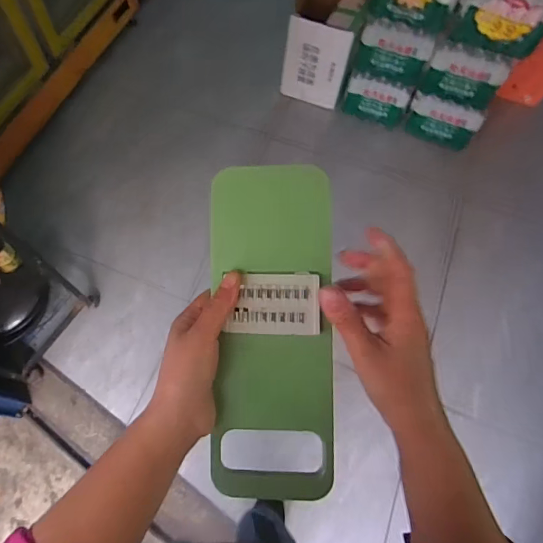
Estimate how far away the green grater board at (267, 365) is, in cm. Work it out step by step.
Edge pixels: (271, 165), (271, 498)
True size ≈ 28.2 cm
Size in pixels = 498 - 165 = 333 px
Focal length ≈ 410 px
Depth = focal length · true size / size in pixels = 410 · 28.2 / 333 = 34.7 cm
